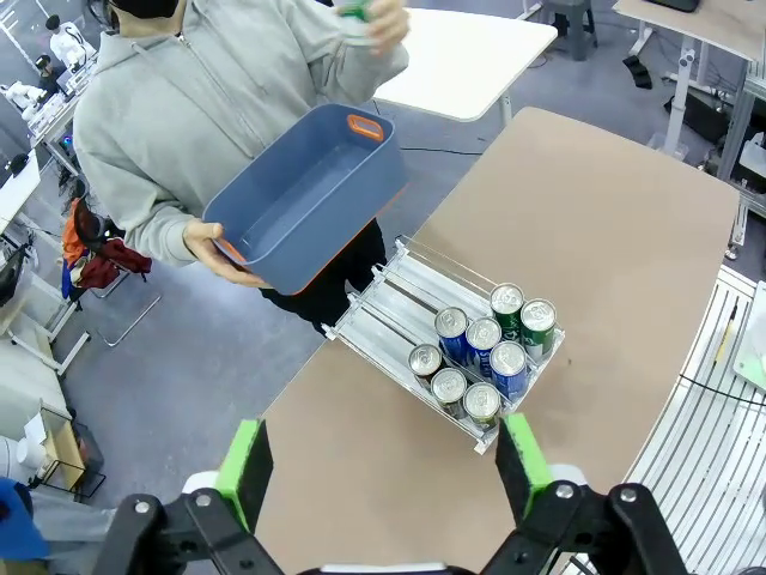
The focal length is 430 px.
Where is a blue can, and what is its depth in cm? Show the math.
Position in the image: (506, 358)
Opposite edges: (492, 370), (526, 370)
Span in the image = 526 - 492 = 34 px
Real span ~ 4.7 cm
Depth = focal length * real span / span in the image = 430 * 4.7 / 34 = 59.4 cm
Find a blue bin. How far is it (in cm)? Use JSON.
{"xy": [278, 206], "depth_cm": 73.2}
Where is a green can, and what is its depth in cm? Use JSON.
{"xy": [539, 312], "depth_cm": 59.5}
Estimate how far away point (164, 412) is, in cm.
194.5
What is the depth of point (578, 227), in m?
0.801
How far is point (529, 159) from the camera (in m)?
0.923
